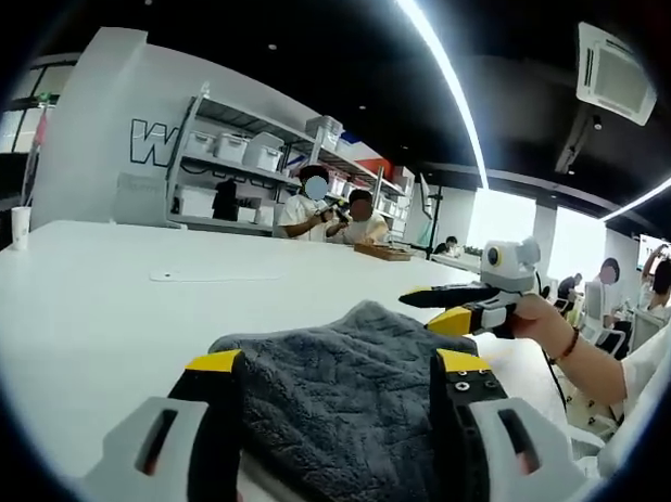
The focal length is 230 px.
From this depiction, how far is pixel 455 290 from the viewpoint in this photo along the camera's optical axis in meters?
0.284

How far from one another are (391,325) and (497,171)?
17.545 ft

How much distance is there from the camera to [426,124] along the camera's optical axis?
3175 millimetres

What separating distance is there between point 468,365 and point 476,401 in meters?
0.026

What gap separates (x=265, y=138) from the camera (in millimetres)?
2017

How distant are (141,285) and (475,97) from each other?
3.446 meters

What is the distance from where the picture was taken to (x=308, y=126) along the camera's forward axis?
9.110 feet

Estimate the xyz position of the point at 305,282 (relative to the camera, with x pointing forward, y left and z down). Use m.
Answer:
(0.509, 0.067, 0.070)

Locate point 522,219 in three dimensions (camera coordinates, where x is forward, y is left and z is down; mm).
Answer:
(4253, -4637, -794)

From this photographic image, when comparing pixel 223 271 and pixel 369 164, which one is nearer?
pixel 223 271

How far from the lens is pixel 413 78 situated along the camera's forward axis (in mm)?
2106

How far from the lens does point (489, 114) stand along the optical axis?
2276mm

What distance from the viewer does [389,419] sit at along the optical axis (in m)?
0.112

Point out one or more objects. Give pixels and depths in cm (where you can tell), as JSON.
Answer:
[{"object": "thin pale strip", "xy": [213, 277], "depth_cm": 38.7}, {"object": "paper cup", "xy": [20, 226]}, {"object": "grey terry towel", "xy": [343, 383], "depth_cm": 14.2}, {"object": "white table", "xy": [93, 307]}]

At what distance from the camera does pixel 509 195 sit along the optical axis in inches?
176.13

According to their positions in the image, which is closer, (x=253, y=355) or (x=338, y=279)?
(x=253, y=355)

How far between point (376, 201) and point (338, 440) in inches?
146.97

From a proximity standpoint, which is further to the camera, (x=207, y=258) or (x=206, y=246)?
(x=206, y=246)
